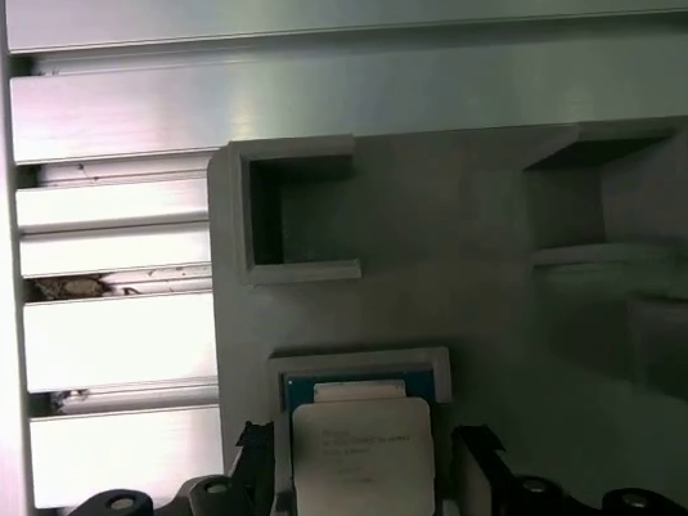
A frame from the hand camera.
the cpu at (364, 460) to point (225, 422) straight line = 5 cm
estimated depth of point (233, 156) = 13 cm
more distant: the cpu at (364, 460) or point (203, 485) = the cpu at (364, 460)
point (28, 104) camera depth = 17 cm
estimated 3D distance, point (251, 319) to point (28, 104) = 11 cm
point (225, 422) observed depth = 17 cm
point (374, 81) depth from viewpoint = 18 cm
